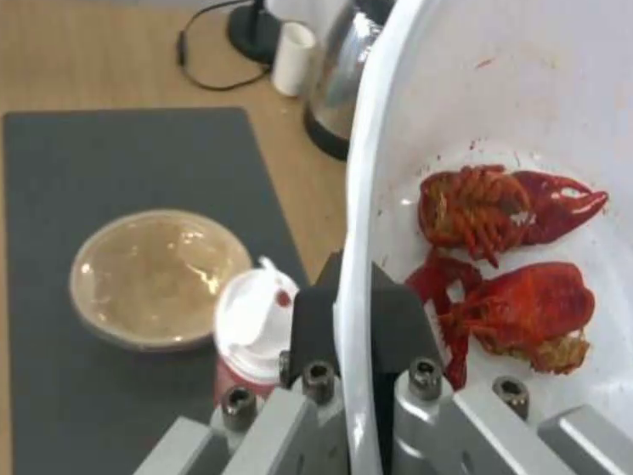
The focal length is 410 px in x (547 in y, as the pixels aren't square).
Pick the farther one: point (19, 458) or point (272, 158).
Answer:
Point (272, 158).
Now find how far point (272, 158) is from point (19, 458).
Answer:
50.6 centimeters.
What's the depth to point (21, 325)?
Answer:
48.6 centimeters.
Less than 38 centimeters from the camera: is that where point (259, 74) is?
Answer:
No.
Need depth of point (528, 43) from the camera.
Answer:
17.9 centimeters.
